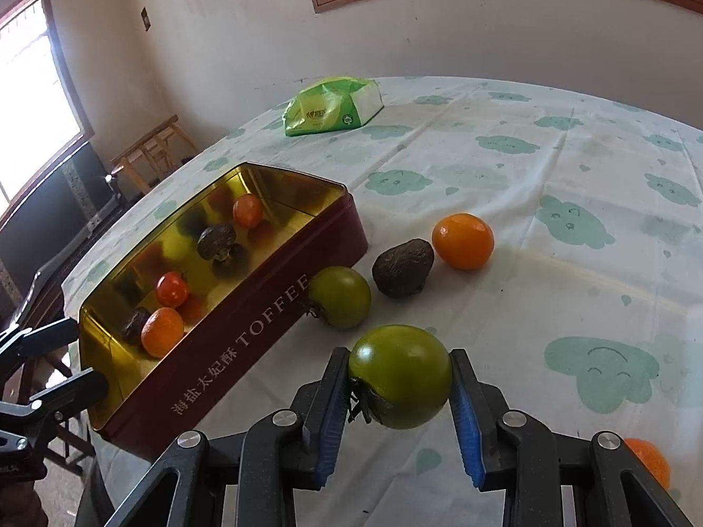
the depth move for the green tomato located at (400,368) to reach the dark wrinkled fruit located at (400,271), relative to the camera, is farther
Vertical direction of the green tomato located at (400,368) from the dark wrinkled fruit located at (400,271) in the frame: down
